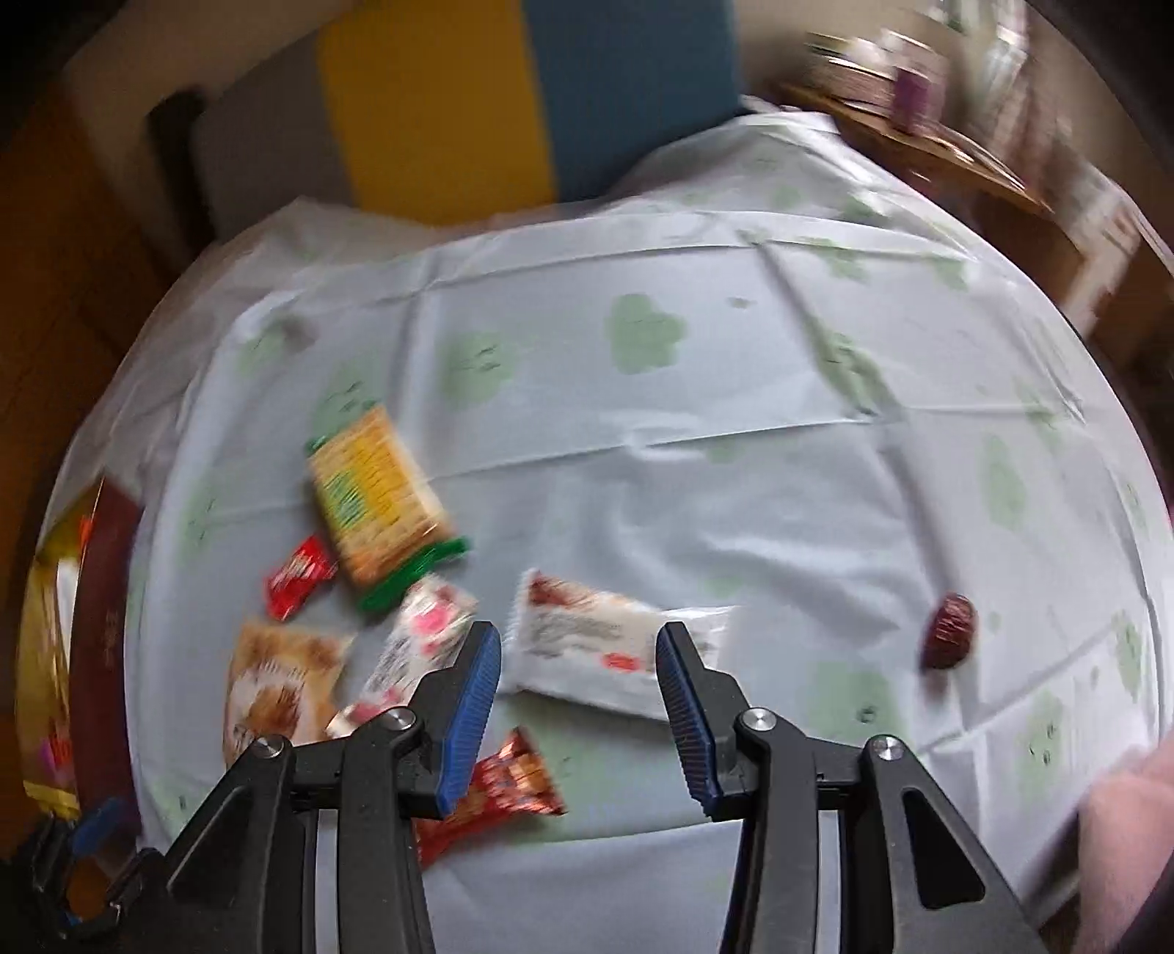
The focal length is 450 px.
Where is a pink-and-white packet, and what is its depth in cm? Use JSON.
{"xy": [422, 638], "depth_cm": 16.6}
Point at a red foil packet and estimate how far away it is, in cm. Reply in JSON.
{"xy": [505, 777], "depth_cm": 13.6}
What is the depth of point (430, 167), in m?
0.599
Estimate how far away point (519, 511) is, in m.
0.199
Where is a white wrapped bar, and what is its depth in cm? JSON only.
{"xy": [595, 646], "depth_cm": 15.9}
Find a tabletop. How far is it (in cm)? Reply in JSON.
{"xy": [734, 352], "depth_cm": 22.7}
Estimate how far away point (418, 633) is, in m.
0.167
